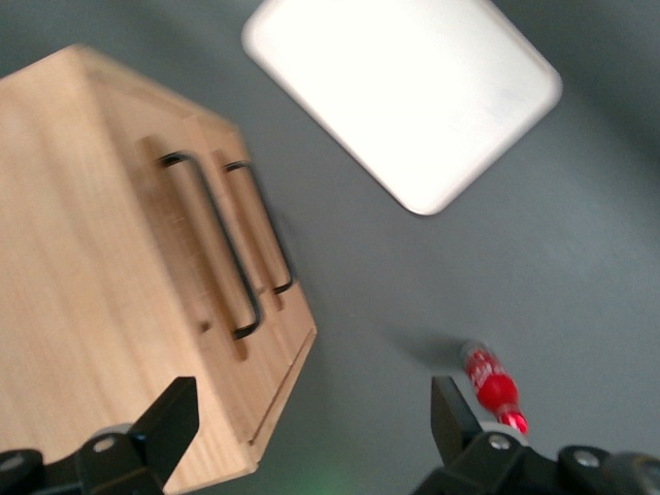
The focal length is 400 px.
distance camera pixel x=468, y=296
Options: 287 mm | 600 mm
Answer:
600 mm
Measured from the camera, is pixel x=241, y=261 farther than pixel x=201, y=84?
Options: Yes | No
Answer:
No
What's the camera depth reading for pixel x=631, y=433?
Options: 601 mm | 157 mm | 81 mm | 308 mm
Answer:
601 mm
